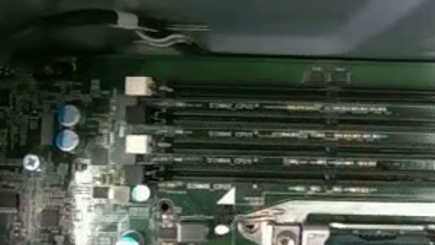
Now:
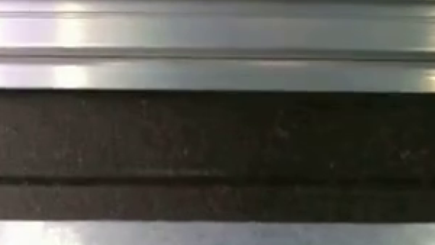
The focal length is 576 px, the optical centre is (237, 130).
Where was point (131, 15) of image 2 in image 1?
out of view
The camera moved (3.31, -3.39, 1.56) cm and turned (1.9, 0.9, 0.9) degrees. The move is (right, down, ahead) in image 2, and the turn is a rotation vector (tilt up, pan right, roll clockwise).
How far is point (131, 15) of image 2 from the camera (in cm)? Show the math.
In image 1: out of view, so can't triangulate
Estimated depth ≈ 22.5 cm
